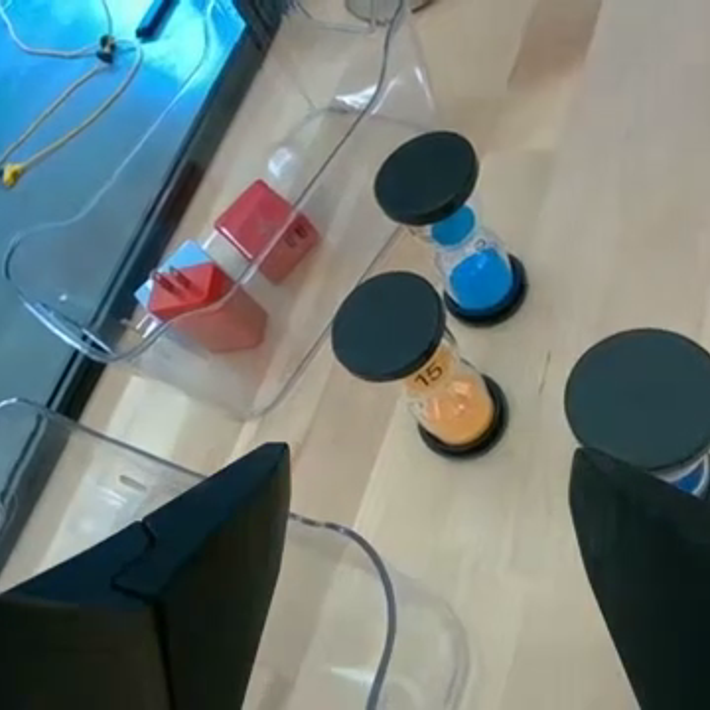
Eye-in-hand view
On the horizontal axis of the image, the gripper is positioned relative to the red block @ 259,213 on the right.
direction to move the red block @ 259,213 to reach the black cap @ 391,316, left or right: right
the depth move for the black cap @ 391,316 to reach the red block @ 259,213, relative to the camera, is farther
